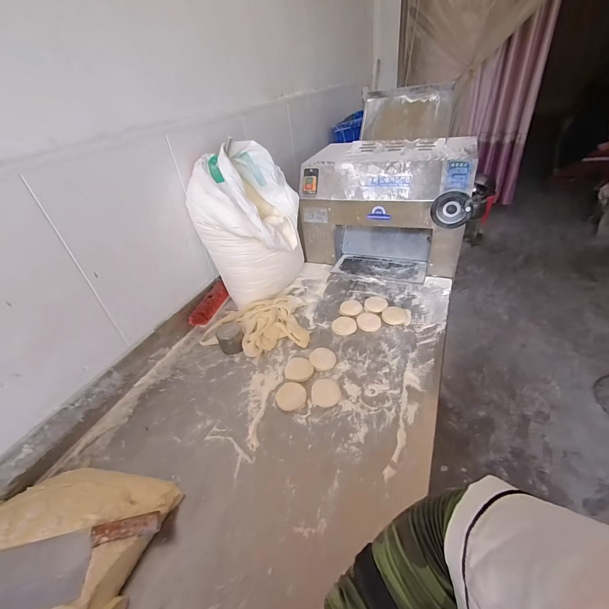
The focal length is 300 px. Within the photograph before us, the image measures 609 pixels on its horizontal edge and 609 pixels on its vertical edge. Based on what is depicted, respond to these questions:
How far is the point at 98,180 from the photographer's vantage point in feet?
2.470

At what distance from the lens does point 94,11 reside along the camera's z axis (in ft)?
2.432

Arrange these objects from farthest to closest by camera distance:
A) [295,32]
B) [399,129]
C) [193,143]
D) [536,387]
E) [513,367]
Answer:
[513,367] → [536,387] → [295,32] → [399,129] → [193,143]

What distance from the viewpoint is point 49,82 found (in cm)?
66.8

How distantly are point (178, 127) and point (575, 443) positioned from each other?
6.534ft

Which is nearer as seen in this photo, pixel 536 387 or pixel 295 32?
pixel 295 32

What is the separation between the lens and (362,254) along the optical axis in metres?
1.327

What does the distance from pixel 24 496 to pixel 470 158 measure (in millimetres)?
1410

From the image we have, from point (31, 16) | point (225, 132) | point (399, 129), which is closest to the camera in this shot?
point (31, 16)

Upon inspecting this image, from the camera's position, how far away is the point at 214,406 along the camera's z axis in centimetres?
78.5

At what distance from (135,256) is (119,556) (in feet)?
2.226

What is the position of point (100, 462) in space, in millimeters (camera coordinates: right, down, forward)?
(-466, 361, 687)

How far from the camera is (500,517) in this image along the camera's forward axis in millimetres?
214

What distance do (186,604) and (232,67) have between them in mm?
1470

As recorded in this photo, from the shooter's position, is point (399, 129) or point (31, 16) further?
point (399, 129)

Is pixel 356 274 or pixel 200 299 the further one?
pixel 356 274

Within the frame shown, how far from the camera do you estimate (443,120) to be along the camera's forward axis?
1212mm

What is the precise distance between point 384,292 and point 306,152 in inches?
38.80

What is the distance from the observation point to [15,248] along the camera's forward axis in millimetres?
598

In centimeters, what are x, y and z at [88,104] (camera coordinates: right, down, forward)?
(-52.9, -48.9, 73.7)

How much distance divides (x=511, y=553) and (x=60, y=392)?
864mm

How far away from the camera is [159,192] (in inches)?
35.91

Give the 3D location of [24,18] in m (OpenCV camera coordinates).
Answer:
(-0.611, -0.624, 0.656)
